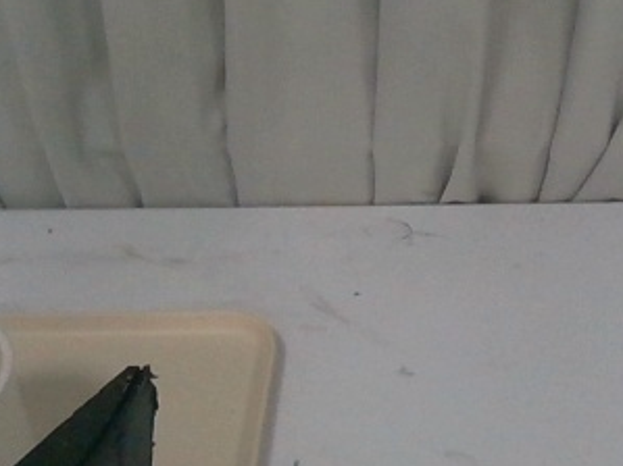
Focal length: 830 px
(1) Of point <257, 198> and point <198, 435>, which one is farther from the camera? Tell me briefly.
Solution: Checking point <198, 435> against point <257, 198>, the farther from the camera turns out to be point <257, 198>.
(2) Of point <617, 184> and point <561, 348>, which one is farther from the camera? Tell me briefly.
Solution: Checking point <561, 348> against point <617, 184>, the farther from the camera turns out to be point <617, 184>.
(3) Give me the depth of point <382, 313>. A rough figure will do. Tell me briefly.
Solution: The distance between the lens and point <382, 313> is 54 centimetres.
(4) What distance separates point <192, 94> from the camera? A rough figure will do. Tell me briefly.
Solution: Point <192, 94> sits 58 centimetres from the camera.
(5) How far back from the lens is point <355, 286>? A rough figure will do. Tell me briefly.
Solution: The camera sees point <355, 286> at a depth of 56 centimetres.
